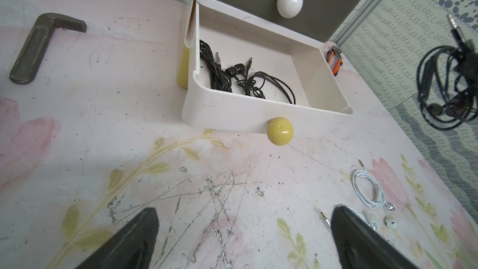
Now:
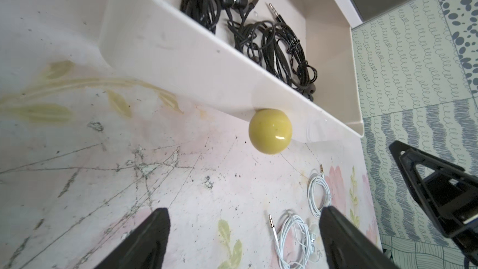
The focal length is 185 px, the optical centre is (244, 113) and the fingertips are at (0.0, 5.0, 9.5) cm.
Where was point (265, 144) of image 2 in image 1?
[277, 139]
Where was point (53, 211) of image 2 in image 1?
[174, 221]
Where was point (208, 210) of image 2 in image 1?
[266, 212]
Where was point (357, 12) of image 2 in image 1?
[316, 40]
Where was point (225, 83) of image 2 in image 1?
[244, 112]
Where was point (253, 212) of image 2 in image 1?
[304, 210]
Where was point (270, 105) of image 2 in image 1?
[274, 116]
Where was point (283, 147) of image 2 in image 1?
[289, 138]
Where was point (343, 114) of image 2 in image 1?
[335, 106]
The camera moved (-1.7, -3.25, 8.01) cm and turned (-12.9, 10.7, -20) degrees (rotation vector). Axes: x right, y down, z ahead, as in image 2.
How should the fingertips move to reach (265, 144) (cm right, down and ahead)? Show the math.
Same point in image 1: (277, 139)
Lens distortion: small
Without the rotation = (277, 139) rotated by (12.9, -10.7, 20) degrees = (239, 101)
Shift in y = 101 - 144 = -43 px
Pixels from centre = 101 - 113 = -12 px
Depth = (focal length * move down - pixels from centre * move ahead) / shift = (185 * (-3.25) - (-12) * 8.01) / (-43) = (-601.25 - (-96.12)) / (-43) = -505.13 / (-43) = 11.7 cm
Right of the camera = (x - centre x) * depth / focal length = (265 - 244) * 11.7 / 185 = 1.3 cm
Down from the camera = (y - centre y) * depth / focal length = (144 - 113) * 11.7 / 185 = 2.0 cm
From the fingertips = (right, down, depth) - fingertips = (1.3, 2.0, 11.7) - (0.0, 5.0, 9.5) = (1.3, -3.0, 2.2) cm
If I closed now, would that point be between the fingertips? no
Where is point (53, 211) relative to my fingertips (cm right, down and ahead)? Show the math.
Same point in image 1: (174, 221)
Lens distortion: small
Without the rotation = (174, 221) rotated by (12.9, -10.7, 20) degrees = (112, 144)
Shift in y = 144 - 211 = -67 px
Pixels from centre = 144 - 113 = 31 px
Depth = (focal length * move down - pixels from centre * move ahead) / shift = (185 * (-3.25) - 31 * 8.01) / (-67) = (-601.25 - 248.31) / (-67) = -849.56 / (-67) = 12.7 cm
Right of the camera ~ -13.2 cm
Down from the camera ~ 6.3 cm
From the fingertips = (right, down, depth) - fingertips = (-13.2, 6.3, 12.7) - (0.0, 5.0, 9.5) = (-13.2, 1.3, 3.2) cm
If I closed now, would that point be between the fingertips? no
